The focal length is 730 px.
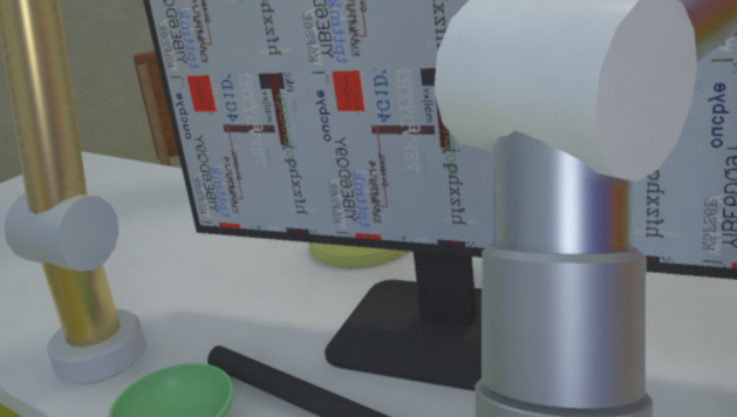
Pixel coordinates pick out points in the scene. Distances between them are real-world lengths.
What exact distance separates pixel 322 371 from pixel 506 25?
0.529 m

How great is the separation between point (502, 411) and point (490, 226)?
42.3 centimetres

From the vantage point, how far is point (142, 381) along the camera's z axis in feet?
2.336

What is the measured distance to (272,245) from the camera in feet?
3.403

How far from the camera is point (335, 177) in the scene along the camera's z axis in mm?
753

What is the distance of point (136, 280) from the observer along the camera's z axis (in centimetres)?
98.7

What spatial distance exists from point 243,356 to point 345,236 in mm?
163

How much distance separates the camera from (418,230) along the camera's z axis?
0.741m

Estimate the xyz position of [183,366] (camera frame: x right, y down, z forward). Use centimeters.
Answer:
(-18.4, 15.6, 72.5)

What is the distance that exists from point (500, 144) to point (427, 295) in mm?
494

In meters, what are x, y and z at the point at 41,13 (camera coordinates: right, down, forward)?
(-0.311, -0.186, 0.677)

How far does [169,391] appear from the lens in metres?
0.723

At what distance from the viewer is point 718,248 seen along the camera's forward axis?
2.079 ft

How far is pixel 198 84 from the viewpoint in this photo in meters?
0.772

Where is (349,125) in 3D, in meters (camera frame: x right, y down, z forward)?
(-0.019, -0.082, 0.721)

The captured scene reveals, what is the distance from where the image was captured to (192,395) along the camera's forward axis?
72.2 centimetres
